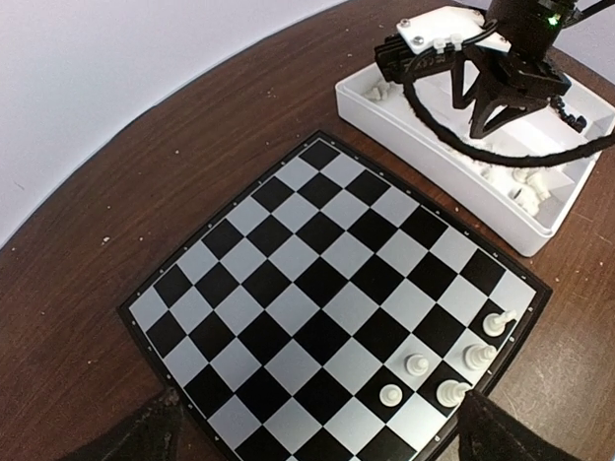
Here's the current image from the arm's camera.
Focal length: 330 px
Distance of point (296, 247) relative to point (562, 333)? Use cm. Answer: 24.8 cm
If you stretched a string from point (580, 280) straight to point (541, 276), how long would it be? Use cm. Answer: 4.6 cm
i need the depth for point (562, 333)
Use cm. Answer: 21.9 cm
